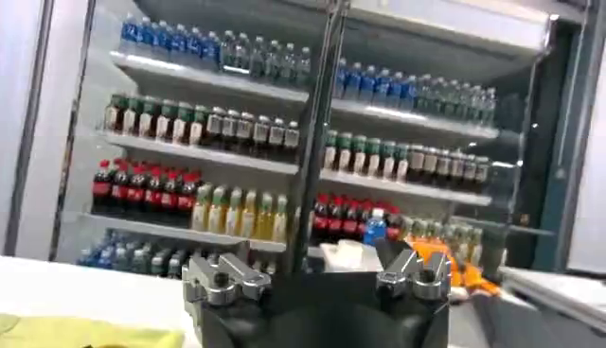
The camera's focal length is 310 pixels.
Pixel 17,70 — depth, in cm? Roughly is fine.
It's about 185 cm away.
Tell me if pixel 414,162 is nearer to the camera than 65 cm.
no
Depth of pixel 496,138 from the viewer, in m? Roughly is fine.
1.62 m from the camera.
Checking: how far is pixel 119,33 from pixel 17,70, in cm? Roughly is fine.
That's roughly 99 cm.
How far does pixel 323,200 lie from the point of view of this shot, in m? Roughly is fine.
Roughly 1.48 m.
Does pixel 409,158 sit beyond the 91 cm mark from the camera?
yes
